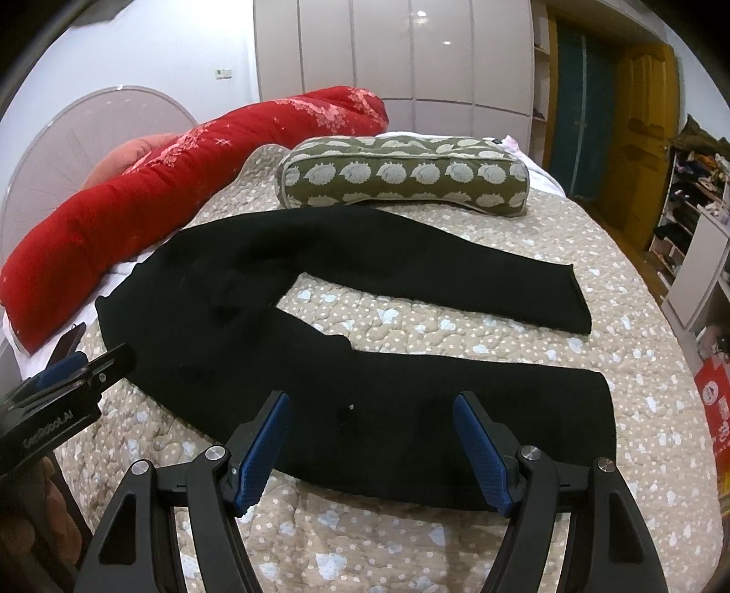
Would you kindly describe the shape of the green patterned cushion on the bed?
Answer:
It is a long, rounded cylinder.
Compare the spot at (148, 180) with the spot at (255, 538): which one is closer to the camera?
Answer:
the spot at (255, 538)
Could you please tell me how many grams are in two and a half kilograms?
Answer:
2,500 grams
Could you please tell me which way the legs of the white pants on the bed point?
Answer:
The pants are black; they point right.
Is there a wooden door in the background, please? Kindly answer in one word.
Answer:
Yes
